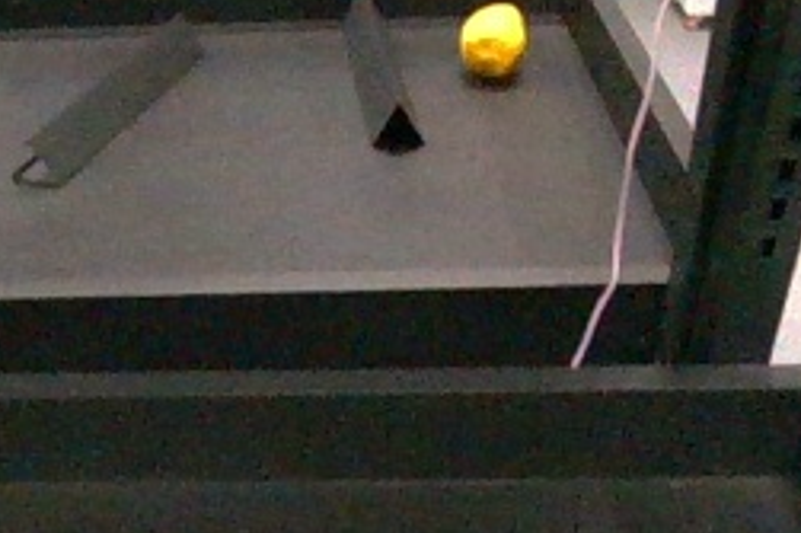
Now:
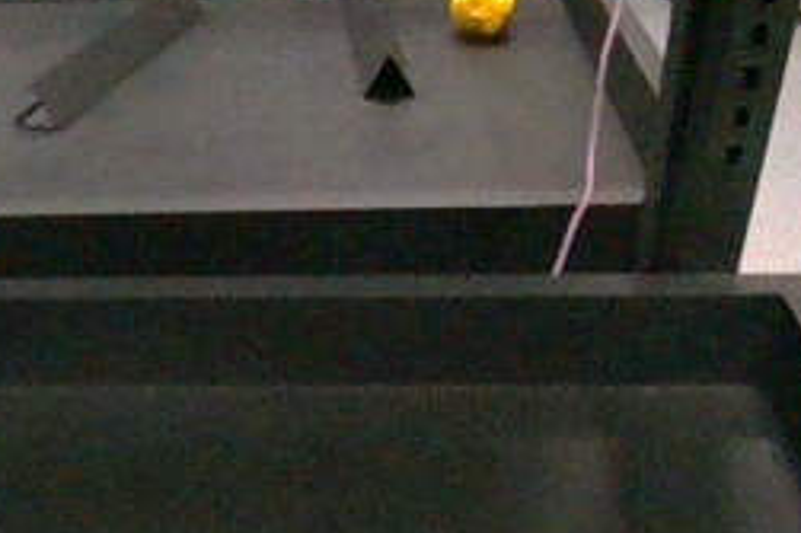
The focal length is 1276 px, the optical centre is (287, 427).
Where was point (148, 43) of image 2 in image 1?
[149, 86]
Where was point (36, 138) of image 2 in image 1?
[35, 196]
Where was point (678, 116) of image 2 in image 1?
[708, 204]
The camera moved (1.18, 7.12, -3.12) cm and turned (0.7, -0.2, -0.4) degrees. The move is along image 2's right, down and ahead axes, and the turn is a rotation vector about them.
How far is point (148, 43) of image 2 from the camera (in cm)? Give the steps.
Match in image 1: (149, 86)
Lens distortion: small
With the camera's turn undone = (149, 86) rotated by (-0.7, 0.2, 0.4) degrees = (156, 102)
Shift in y = 102 - 43 = 59 px
Pixels from centre = 102 - 427 = -325 px
Depth = (focal length * move down - pixels from centre * move ahead) / shift = (1276 * 7.12 - (-325) * (-3.12)) / 59 = (9085.12 - 1014) / 59 = 8071.12 / 59 = 136.8 cm
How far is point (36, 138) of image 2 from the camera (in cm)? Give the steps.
Match in image 1: (35, 196)
Lens distortion: small
With the camera's turn undone = (35, 196) rotated by (-0.7, 0.2, 0.4) degrees = (42, 210)
Shift in y = 210 - 138 = 72 px
Pixels from centre = 210 - 427 = -217 px
Depth = (focal length * move down - pixels from centre * move ahead) / shift = (1276 * 7.12 - (-217) * (-3.12)) / 72 = (9085.12 - 677.04) / 72 = 8408.08 / 72 = 116.8 cm
